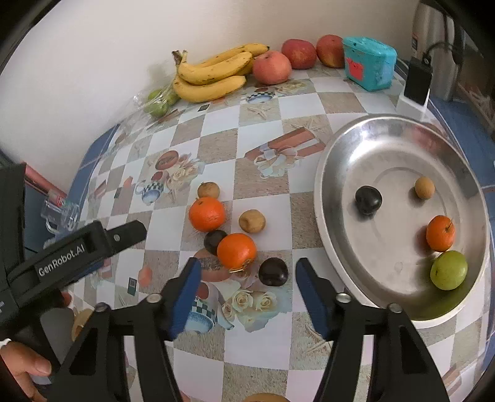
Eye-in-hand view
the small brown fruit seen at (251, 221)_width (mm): 24
